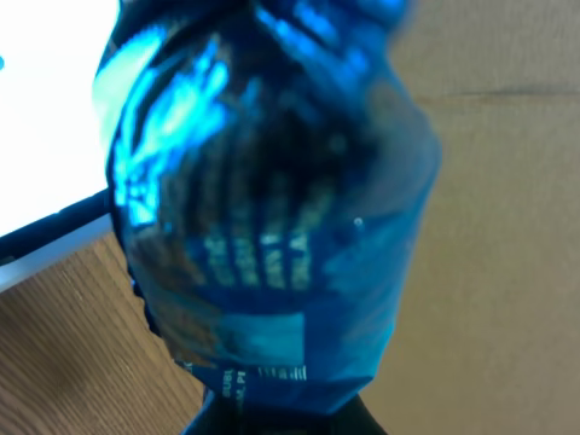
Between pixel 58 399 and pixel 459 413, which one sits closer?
pixel 58 399

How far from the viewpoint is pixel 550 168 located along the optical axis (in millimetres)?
183

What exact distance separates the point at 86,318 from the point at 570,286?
25.8 cm

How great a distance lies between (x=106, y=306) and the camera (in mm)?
207

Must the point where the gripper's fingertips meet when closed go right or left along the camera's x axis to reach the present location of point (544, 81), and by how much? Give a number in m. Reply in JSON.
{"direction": "right", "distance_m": 0.107}

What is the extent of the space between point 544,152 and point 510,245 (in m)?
0.057

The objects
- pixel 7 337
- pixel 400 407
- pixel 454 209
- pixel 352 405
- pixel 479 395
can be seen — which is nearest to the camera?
pixel 352 405

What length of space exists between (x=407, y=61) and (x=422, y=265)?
0.405ft

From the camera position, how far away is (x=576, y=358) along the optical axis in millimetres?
244

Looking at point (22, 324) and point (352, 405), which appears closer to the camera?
point (352, 405)

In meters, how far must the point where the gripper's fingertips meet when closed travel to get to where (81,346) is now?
0.145

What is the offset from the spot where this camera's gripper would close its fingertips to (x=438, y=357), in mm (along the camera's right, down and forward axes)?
(111, 69, 196)

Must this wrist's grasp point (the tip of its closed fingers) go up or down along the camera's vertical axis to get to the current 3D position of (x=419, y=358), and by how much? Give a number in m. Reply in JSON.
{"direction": "down", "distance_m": 0.072}

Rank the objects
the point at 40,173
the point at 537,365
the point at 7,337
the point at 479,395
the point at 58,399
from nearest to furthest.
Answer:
the point at 40,173 → the point at 7,337 → the point at 58,399 → the point at 537,365 → the point at 479,395

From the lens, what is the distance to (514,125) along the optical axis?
0.176 metres

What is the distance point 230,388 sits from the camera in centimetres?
6.6

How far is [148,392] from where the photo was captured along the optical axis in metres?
0.244

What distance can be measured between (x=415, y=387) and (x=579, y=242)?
183 mm

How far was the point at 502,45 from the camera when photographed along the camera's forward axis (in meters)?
0.159

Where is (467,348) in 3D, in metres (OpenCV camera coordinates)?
(0.124, 0.092, 0.275)

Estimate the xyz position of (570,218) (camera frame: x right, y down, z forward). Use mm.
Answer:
(138, 0, 193)

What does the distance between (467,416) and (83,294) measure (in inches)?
12.17

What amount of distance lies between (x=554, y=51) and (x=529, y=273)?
12.1 cm

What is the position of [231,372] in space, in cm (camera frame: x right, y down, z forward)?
(-1.0, 2.7, 6.8)

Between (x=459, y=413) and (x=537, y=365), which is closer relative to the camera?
(x=537, y=365)

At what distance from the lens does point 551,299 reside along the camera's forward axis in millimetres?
225

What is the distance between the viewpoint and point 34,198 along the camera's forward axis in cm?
9.0
